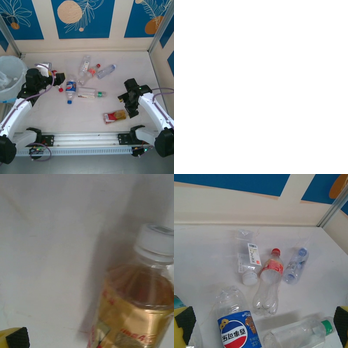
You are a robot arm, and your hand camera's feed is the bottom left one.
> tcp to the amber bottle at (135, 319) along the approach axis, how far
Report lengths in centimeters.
About 2.6 centimeters
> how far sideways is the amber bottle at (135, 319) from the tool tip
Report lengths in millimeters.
Right by 16 millimeters
